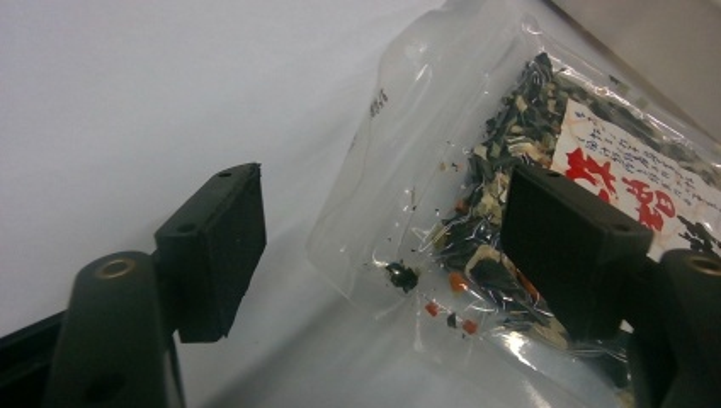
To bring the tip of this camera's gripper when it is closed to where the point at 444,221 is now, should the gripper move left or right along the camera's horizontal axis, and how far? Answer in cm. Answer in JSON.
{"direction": "right", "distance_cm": 2.3}

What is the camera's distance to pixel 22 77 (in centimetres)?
11.8

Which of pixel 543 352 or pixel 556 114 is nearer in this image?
pixel 543 352

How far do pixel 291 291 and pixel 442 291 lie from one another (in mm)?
45

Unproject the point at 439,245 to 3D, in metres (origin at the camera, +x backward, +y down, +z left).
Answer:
(-0.116, 0.013, -0.025)

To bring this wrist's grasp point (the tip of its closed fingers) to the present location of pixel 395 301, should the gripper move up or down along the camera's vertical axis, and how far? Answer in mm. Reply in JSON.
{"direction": "down", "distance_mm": 35}

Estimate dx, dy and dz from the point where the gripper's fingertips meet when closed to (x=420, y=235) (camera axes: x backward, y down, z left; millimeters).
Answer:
(-7, 14, -14)

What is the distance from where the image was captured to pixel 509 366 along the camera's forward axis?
115 mm

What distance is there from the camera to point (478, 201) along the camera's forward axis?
12.8 centimetres

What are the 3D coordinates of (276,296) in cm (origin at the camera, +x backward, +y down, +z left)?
(-10.8, 2.7, 2.5)

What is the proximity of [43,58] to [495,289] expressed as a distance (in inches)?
6.58

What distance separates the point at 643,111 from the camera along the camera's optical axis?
186mm

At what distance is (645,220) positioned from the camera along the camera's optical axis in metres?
0.142

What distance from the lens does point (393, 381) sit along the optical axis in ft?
0.348

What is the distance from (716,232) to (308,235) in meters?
0.167

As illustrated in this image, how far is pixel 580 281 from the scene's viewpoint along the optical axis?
2.71 inches

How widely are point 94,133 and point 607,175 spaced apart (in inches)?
7.44

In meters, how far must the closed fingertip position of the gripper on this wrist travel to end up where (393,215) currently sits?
0.016

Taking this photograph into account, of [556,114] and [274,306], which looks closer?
[274,306]

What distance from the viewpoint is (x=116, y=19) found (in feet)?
0.456

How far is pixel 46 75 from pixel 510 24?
203 millimetres

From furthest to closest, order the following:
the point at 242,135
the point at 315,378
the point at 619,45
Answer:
the point at 619,45
the point at 242,135
the point at 315,378

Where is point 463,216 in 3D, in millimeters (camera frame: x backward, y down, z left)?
(-124, 4, -34)

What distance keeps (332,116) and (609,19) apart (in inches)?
7.11

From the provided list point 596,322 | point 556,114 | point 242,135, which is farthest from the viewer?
point 556,114

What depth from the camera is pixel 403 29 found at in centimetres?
18.4

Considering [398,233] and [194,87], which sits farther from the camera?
[194,87]
